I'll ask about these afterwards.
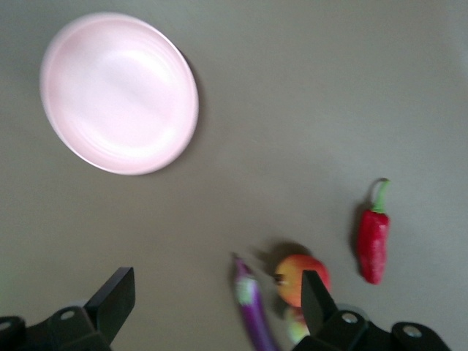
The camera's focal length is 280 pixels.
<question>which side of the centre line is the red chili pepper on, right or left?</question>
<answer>Right</answer>
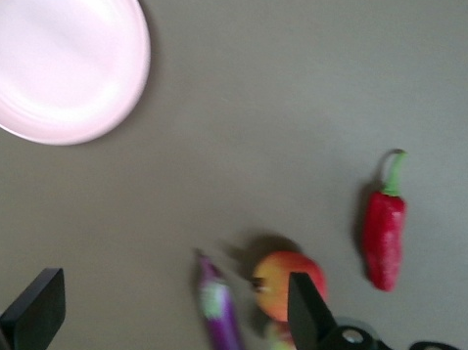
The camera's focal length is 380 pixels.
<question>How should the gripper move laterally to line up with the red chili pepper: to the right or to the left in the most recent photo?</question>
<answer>Right</answer>
